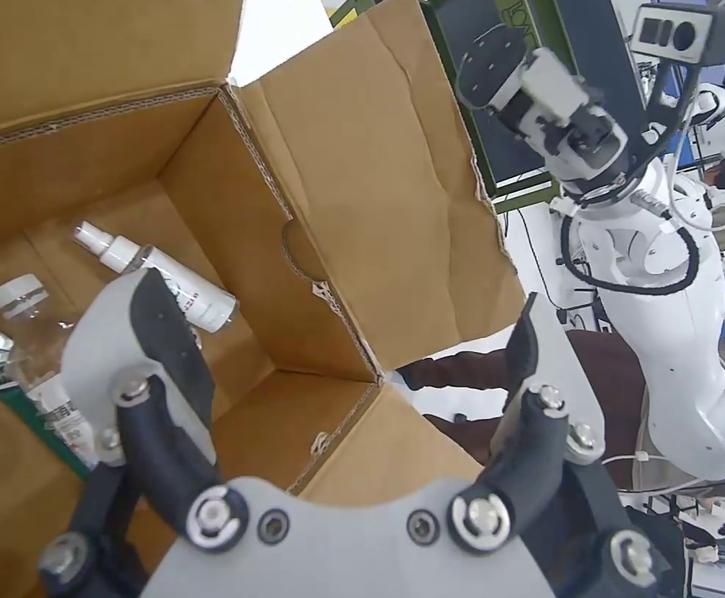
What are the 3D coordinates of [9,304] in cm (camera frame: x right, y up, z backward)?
(-24.8, -0.5, -22.8)

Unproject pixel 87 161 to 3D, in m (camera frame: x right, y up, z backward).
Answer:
(-0.169, 0.084, -0.200)

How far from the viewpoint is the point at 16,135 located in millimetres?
139

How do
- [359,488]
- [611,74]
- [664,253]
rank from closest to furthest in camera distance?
1. [359,488]
2. [664,253]
3. [611,74]

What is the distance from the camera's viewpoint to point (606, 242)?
1.095ft

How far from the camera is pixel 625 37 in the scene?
3.113ft

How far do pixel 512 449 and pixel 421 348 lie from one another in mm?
200

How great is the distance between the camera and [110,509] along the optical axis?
0.237 feet

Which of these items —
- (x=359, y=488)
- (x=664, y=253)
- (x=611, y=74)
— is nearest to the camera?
(x=359, y=488)

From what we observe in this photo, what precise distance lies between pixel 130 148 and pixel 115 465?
222 mm

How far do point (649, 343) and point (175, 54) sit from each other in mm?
505

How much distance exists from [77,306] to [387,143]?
261 millimetres

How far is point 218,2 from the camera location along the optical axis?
0.165m

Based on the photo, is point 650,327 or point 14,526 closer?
point 14,526

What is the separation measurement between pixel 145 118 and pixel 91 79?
0.153ft

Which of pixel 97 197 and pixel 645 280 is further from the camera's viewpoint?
pixel 645 280

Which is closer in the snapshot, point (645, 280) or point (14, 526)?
point (14, 526)

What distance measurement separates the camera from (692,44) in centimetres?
21.0

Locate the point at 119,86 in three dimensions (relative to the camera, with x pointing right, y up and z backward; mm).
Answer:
(-120, 105, -159)

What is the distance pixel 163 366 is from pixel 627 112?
1.411 metres

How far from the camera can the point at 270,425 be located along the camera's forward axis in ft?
0.947

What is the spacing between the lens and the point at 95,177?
0.228 meters

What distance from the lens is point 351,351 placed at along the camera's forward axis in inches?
11.25
